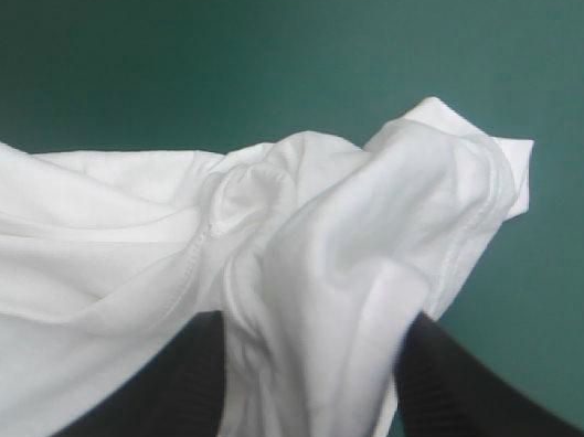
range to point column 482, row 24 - 22.6 centimeters.
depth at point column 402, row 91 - 22.8 centimeters.
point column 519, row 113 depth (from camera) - 22.2 centimeters.
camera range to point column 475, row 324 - 21.9 centimeters.
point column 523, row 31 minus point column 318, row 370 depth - 11.7 centimeters.
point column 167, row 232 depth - 20.1 centimeters.
